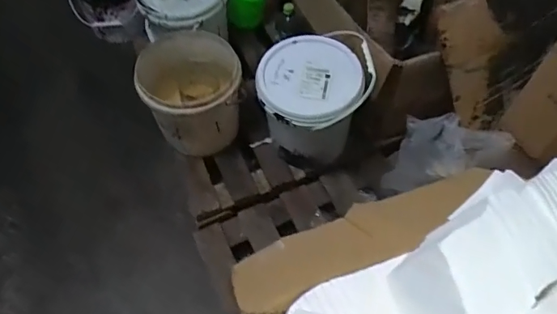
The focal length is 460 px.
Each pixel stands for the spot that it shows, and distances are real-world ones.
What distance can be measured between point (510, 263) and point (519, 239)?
31 mm

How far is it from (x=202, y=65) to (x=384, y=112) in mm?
516

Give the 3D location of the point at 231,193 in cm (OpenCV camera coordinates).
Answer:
(-13.3, 10.3, 132.4)

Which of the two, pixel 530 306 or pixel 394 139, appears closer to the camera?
pixel 530 306

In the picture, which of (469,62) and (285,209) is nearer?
(469,62)

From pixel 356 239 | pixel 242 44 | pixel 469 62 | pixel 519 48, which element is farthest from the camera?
pixel 242 44

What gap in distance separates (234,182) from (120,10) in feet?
2.814

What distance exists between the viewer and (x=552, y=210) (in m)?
0.548

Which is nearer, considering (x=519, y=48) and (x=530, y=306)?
(x=530, y=306)

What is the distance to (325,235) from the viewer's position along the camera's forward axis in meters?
0.819

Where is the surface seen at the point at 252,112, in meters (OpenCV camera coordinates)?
(-0.077, -0.128, 1.344)

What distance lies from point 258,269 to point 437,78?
718mm

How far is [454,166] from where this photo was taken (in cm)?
106.6

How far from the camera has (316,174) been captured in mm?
1324

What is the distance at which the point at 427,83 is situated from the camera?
3.856 ft

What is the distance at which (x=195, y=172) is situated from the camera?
127.4 cm

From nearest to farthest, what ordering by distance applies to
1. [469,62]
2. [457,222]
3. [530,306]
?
[530,306] < [457,222] < [469,62]

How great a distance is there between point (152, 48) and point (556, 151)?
98.5cm

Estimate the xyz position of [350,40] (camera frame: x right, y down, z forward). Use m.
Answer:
(0.186, -0.300, 1.183)

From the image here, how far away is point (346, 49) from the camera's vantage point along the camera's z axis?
4.007ft

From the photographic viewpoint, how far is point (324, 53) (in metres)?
1.212

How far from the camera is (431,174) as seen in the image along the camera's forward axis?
3.552ft

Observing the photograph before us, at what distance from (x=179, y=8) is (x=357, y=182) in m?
0.721
